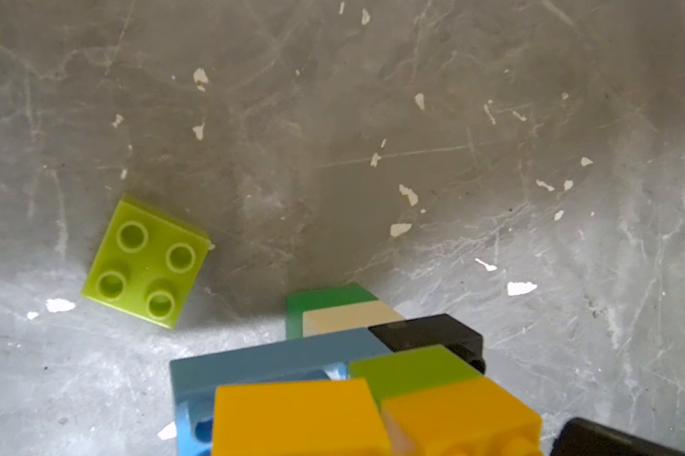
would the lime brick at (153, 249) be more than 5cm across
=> no
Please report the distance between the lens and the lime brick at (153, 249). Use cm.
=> 15.0
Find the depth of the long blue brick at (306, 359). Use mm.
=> 142
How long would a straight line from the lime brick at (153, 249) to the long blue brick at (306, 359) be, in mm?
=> 59
